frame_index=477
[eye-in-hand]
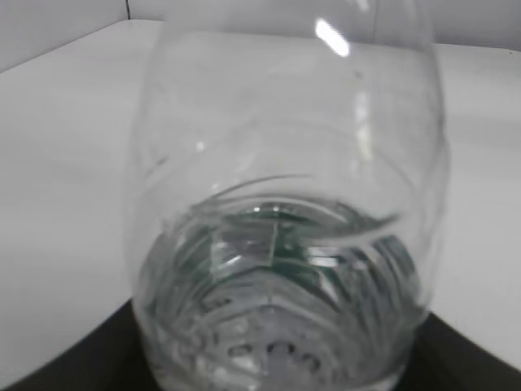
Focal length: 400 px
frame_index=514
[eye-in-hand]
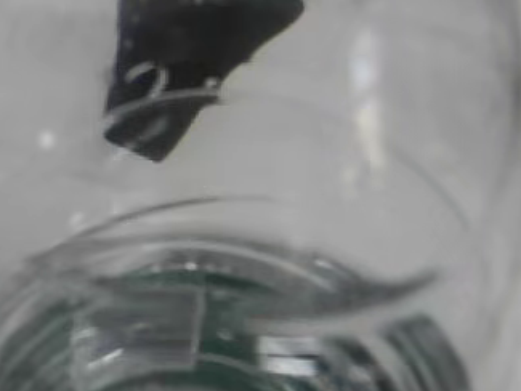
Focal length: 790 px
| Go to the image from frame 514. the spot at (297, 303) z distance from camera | 22.6 cm |
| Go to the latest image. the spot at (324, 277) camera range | 24.3 cm |
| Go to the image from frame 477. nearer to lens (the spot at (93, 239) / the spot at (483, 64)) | the spot at (93, 239) |
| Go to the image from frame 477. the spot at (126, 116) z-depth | 35.0 cm |
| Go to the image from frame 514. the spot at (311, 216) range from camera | 27.4 cm |
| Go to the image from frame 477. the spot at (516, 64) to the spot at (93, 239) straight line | 50.5 cm |
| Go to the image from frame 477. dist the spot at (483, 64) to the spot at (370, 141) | 25.8 cm |
